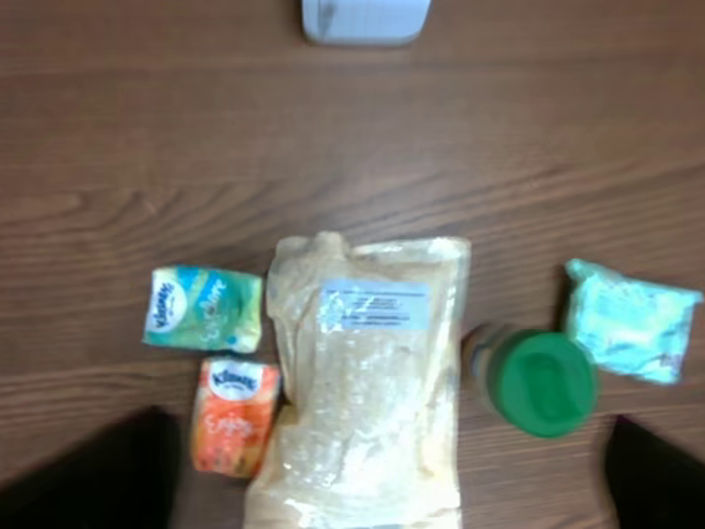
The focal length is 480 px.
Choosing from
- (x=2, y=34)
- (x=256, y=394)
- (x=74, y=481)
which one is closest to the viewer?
(x=74, y=481)

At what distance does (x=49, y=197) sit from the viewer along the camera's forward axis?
0.348 meters

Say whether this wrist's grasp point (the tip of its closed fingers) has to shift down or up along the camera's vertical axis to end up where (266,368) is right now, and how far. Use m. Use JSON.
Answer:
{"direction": "down", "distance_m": 0.037}

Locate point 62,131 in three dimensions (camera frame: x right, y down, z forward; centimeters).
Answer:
(-20.4, -9.4, 35.1)

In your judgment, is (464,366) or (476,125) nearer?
(464,366)

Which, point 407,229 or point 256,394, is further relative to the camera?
point 407,229

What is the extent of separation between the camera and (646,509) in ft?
0.247

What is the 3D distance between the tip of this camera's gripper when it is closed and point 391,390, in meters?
0.240

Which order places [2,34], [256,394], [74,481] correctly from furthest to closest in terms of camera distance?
1. [2,34]
2. [256,394]
3. [74,481]

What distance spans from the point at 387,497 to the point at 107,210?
28.3 cm

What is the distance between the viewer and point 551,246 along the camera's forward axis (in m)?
0.378

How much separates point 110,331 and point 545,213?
13.40 inches

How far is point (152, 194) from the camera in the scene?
0.354 meters

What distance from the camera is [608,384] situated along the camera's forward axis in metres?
0.378

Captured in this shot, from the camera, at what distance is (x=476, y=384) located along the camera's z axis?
0.326 meters

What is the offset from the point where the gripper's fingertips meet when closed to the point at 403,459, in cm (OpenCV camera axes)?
(3.0, 10.2, 23.6)

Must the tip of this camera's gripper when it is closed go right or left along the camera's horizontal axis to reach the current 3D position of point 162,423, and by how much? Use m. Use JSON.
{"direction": "left", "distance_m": 0.042}

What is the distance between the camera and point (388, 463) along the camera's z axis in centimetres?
32.9

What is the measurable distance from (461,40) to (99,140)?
285 millimetres

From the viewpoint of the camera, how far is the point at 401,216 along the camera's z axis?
0.368 m

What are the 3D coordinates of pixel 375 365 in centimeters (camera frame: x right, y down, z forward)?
(1.6, 6.9, 32.5)

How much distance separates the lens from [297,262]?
0.336 metres

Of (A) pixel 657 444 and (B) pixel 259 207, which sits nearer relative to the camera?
(A) pixel 657 444

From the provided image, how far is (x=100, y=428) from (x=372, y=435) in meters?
0.190

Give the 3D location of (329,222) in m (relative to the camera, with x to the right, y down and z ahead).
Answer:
(-0.016, -0.032, 0.364)

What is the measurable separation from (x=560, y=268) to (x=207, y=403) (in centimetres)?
28.5

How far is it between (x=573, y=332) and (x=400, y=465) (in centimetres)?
16.0
